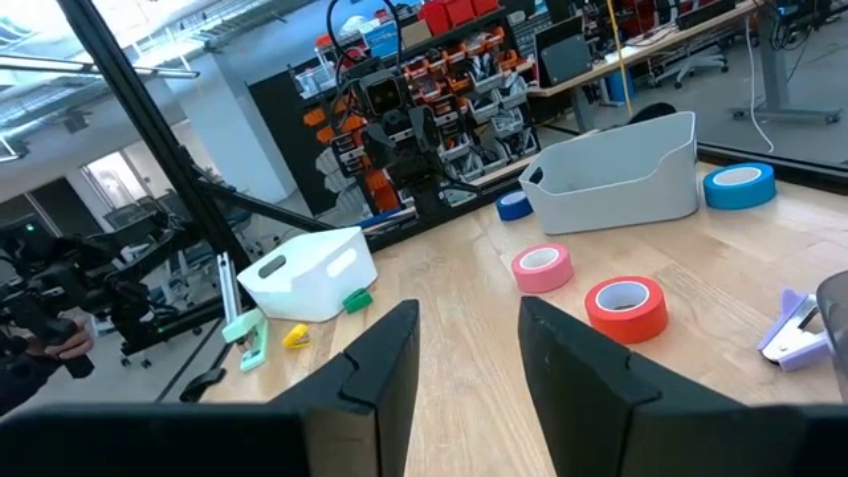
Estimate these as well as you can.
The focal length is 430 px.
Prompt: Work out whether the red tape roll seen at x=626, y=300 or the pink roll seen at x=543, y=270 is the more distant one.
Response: pink roll

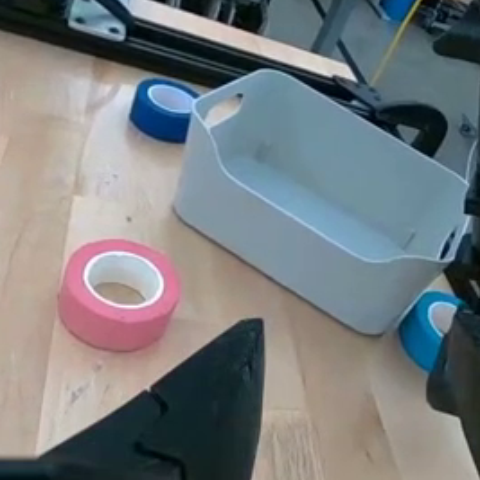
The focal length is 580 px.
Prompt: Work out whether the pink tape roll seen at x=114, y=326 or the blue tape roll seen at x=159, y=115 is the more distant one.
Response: blue tape roll

